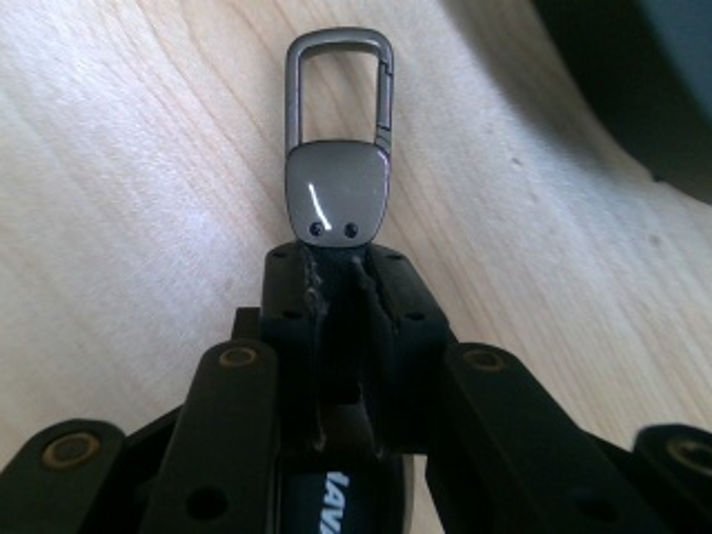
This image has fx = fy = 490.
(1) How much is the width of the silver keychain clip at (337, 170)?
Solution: Around 1.8 centimetres
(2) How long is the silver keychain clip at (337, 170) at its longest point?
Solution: Around 3.6 centimetres
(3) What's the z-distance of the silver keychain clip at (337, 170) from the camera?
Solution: Around 8.3 centimetres
